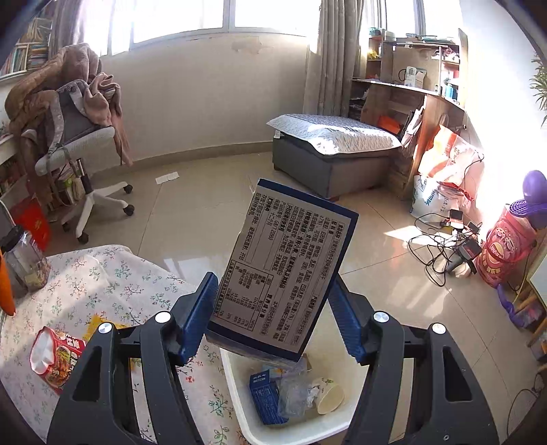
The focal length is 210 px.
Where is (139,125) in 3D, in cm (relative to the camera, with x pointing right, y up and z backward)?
(-107.7, 79.0, -130.5)

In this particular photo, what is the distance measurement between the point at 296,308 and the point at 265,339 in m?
0.024

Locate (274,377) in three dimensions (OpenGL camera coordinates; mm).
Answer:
(2, -351, -392)

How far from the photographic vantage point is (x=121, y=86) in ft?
3.433

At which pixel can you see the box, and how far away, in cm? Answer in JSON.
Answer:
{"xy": [284, 270], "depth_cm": 10.3}

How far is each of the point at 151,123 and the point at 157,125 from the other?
0.173 feet

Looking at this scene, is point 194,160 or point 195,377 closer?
point 195,377

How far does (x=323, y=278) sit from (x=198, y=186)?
1.241 metres

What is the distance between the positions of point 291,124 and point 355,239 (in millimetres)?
720

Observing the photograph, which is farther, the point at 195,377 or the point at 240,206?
the point at 240,206

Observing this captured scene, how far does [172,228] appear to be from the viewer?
0.893 m

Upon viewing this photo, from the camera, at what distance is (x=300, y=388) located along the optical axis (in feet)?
1.230

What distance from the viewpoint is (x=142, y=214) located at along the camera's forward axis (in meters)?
0.982

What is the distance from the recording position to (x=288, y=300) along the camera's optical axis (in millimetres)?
101

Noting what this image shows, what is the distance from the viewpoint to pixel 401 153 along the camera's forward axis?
103.6cm

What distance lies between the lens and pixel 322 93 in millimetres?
1299

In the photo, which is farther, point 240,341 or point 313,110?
point 313,110

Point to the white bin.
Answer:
(236, 383)

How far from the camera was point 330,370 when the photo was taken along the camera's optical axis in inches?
15.77
